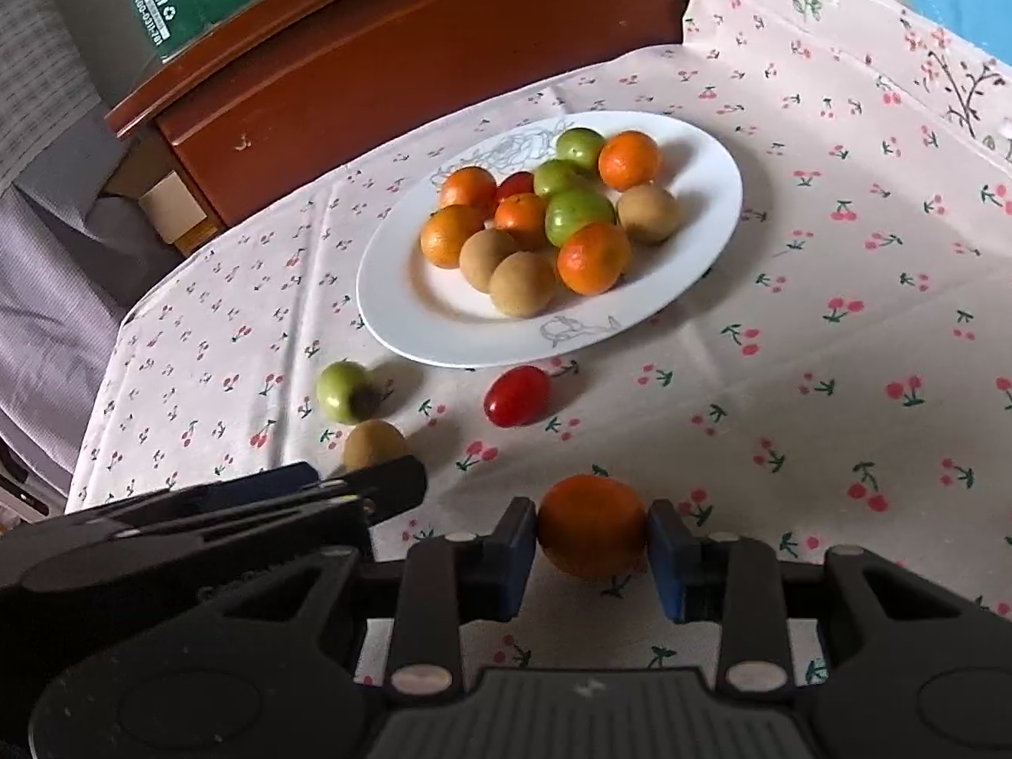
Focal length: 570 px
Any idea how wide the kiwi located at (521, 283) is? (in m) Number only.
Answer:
0.027
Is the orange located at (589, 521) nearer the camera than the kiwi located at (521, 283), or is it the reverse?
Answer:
orange
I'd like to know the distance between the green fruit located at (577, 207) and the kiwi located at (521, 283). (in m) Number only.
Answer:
0.045
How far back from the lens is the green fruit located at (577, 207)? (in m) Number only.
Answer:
0.247
